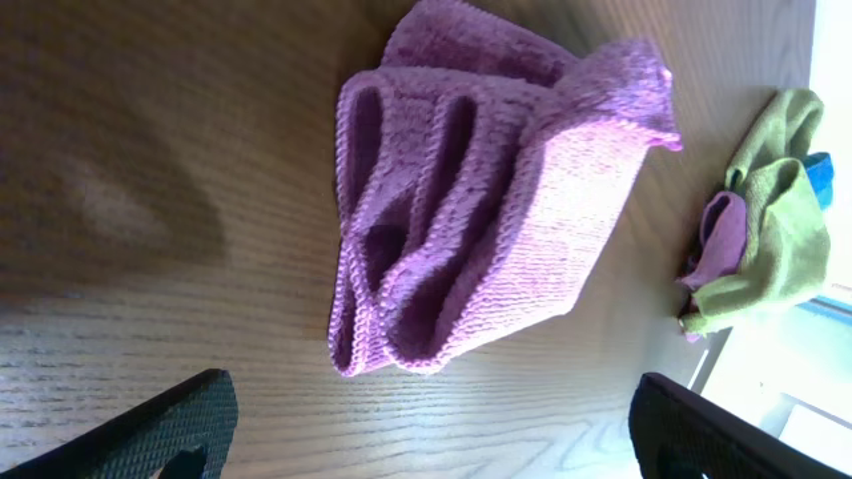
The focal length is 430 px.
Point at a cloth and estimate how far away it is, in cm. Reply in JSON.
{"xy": [779, 278], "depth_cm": 44.2}
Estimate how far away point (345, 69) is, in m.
0.124
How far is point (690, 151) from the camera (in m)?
0.361
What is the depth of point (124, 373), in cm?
11.2
